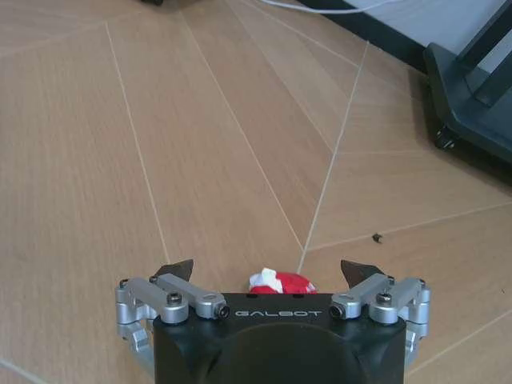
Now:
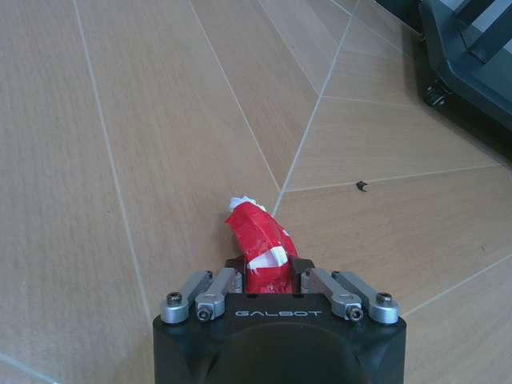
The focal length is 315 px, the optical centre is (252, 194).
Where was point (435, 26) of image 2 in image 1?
[439, 75]
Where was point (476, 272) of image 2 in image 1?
[497, 317]
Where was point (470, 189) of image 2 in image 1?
[486, 230]
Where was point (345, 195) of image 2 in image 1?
[362, 248]
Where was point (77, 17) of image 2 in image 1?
[127, 109]
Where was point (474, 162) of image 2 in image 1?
[489, 202]
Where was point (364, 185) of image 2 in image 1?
[379, 237]
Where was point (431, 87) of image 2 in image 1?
[440, 132]
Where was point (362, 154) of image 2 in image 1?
[377, 206]
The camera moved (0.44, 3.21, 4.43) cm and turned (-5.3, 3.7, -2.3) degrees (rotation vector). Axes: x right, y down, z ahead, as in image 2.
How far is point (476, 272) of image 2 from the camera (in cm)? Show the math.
Same point in image 1: (497, 317)
Lens distortion: small
With the camera's turn undone = (497, 317) rotated by (5.3, -3.7, 2.3) degrees = (455, 288)
Disparity in x = 455 - 476 = -21 px
Pixels from centre = 455 - 252 = 203 px
Depth = (focal length × move right - pixels from centre × move ahead) / disparity = (315 × 0.44 - 203 × 4.43) / (-21) = (138.6 - 899.29) / (-21) = -760.69 / (-21) = 36.2 cm
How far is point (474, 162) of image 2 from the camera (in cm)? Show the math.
Same point in image 1: (489, 202)
Lens distortion: small
With the camera's turn undone = (489, 202) rotated by (5.3, -3.7, 2.3) degrees = (459, 182)
Disparity in y = 182 - 162 = 20 px
Pixels from centre = 182 - 194 = -12 px
Depth = (focal length × move down - pixels from centre × move ahead) / disparity = (315 × 3.21 - (-12) × 4.43) / 20 = (1011.15 - (-53.16)) / 20 = 1064.31 / 20 = 53.2 cm
